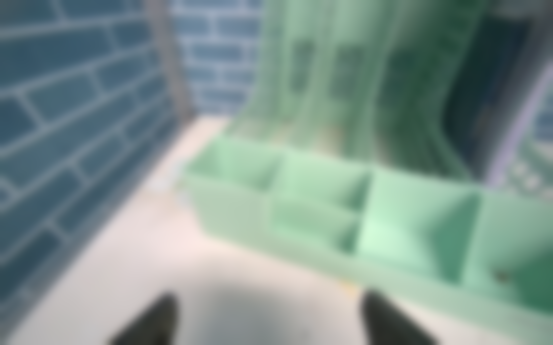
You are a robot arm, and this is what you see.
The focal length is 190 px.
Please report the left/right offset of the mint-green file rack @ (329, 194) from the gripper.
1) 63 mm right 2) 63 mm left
1
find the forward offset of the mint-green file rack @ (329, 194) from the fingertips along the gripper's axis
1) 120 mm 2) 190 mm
1
